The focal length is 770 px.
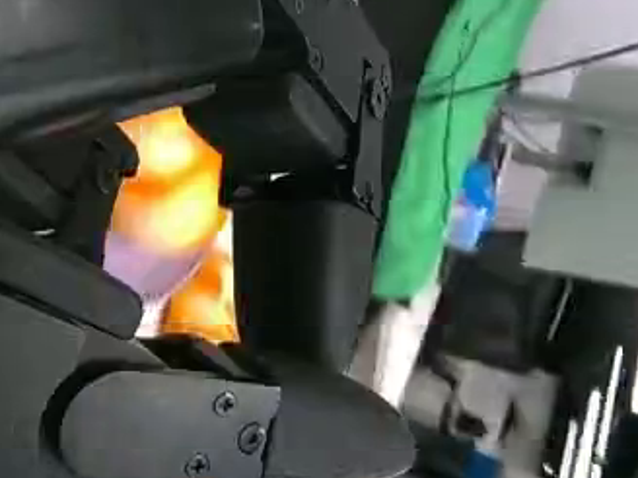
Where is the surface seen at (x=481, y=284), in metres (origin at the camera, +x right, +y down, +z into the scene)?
(0.453, 0.130, 2.183)

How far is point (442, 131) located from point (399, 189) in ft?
0.274

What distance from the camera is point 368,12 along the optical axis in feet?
2.287

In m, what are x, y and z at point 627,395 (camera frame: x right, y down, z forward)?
(2.045, 1.050, 5.176)

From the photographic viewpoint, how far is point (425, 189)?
2.832 feet

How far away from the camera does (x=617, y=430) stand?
5144 mm

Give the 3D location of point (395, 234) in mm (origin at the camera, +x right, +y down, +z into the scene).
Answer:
(87, -5, 895)

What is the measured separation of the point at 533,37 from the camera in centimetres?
192.1

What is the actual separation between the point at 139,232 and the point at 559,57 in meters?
1.769

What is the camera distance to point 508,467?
204.92 inches

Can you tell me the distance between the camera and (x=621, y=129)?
4.279 ft

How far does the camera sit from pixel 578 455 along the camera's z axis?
16.915ft

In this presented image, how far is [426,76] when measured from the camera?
29.05 inches

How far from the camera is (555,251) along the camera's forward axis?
1223 millimetres
